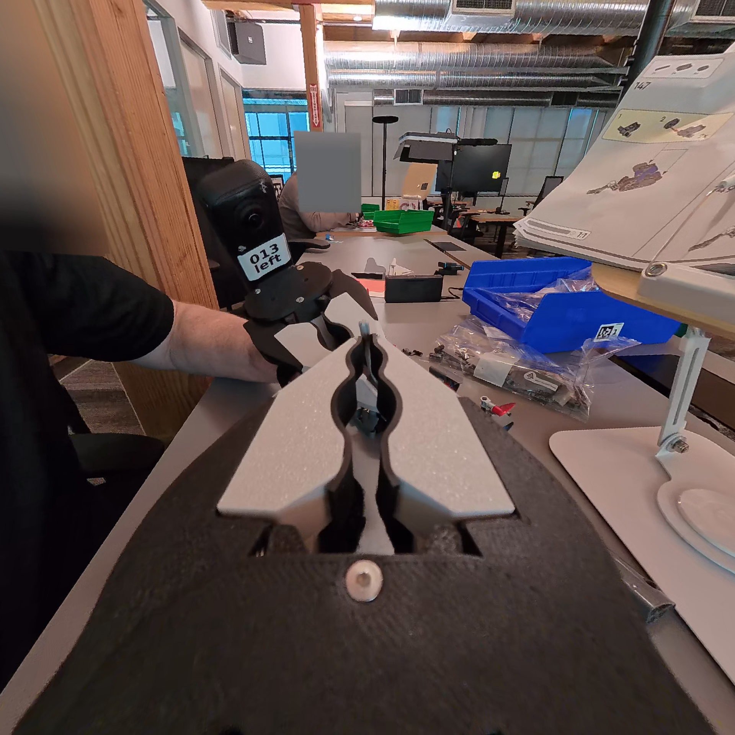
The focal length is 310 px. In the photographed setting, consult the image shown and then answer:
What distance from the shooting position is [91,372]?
76.12 inches

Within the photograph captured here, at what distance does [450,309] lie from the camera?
66.2cm

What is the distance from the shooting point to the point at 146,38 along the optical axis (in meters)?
0.50

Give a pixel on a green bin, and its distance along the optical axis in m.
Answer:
(401, 220), 1.636 m

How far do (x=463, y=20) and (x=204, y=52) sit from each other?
3035mm

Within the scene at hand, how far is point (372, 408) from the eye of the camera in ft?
0.60

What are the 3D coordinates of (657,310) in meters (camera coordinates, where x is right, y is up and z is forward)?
(0.208, 0.041, 0.221)

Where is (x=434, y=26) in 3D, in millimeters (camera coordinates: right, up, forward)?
(760, 3877, 3507)

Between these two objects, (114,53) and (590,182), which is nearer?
(590,182)

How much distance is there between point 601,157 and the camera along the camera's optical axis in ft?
1.02

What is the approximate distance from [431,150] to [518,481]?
6.289 feet

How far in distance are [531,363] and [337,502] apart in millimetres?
403

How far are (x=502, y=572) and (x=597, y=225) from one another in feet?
1.12

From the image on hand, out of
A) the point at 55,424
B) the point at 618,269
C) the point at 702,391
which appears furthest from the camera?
the point at 702,391

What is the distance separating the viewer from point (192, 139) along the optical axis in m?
3.67

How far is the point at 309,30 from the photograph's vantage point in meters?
3.69

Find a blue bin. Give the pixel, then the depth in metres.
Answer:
[564,314], 0.440 metres

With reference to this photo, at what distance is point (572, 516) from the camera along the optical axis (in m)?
0.06

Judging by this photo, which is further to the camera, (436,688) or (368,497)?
(368,497)
